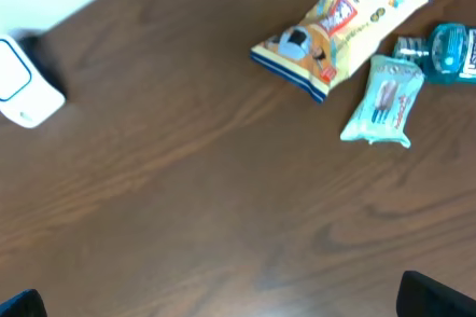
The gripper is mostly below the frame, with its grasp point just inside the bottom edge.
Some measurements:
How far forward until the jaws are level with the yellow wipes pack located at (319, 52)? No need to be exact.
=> 404 millimeters
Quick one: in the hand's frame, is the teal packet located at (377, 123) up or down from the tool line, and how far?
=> 45 millimeters down
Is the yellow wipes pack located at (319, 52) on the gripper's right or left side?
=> right
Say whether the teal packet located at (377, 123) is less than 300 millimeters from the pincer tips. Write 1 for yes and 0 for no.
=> 0
